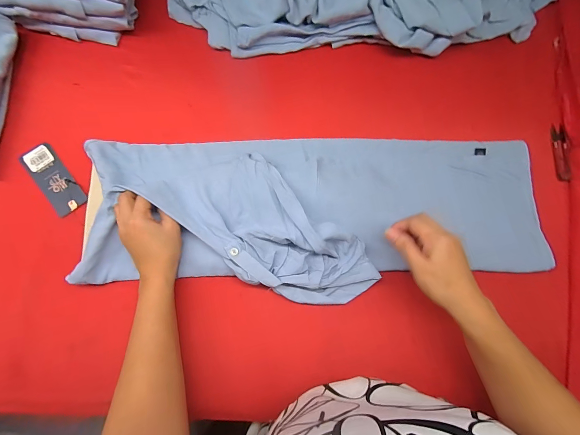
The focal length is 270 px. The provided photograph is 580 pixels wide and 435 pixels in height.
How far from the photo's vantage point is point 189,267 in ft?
1.247

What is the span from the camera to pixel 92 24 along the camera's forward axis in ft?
1.411

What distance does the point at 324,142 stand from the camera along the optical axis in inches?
16.96

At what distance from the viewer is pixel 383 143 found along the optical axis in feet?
1.414

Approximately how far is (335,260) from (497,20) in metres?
0.512

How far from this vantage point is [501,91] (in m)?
0.505

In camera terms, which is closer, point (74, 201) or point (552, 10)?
point (74, 201)

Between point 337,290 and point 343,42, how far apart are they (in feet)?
1.389

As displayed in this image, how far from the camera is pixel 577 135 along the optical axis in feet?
1.437

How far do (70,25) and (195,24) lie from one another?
0.629 ft

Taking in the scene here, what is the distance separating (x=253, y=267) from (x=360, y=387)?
18.7 centimetres

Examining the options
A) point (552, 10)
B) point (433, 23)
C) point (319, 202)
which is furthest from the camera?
point (552, 10)

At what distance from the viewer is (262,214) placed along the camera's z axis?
14.73 inches

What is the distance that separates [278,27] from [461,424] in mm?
551

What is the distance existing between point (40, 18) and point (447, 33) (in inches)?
25.39

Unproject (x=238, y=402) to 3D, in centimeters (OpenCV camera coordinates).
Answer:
(-7.3, 26.3, 38.1)

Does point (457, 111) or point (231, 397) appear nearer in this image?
point (231, 397)

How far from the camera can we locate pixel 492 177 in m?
0.422

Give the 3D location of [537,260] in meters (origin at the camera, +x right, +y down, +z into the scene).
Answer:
(0.362, 0.063, 0.390)

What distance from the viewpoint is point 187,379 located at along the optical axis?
14.03 inches

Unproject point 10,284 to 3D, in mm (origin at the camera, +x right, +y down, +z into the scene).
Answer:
(-384, 93, 368)

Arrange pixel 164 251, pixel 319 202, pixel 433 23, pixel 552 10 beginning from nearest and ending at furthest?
pixel 164 251 < pixel 319 202 < pixel 433 23 < pixel 552 10

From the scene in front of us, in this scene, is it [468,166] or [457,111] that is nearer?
[468,166]
